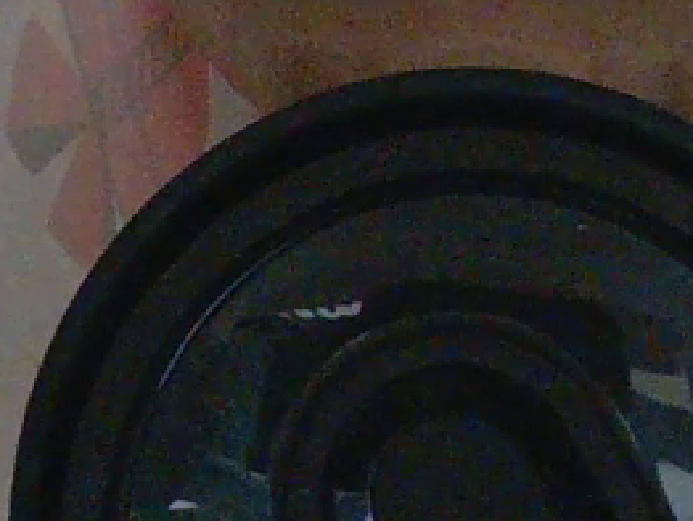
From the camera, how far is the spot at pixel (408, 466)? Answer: The z-distance from the camera to the spot at pixel (408, 466) is 9.5 centimeters.
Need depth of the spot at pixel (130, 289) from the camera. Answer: The photo places the spot at pixel (130, 289) at a depth of 10.2 centimeters.
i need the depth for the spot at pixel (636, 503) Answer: The spot at pixel (636, 503) has a depth from the camera of 9.1 centimeters.
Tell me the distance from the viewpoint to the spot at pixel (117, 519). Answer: The spot at pixel (117, 519) sits 10.2 centimeters from the camera.
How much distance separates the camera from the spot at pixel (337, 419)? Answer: From where the picture was taken, the spot at pixel (337, 419) is about 9.5 centimeters away.
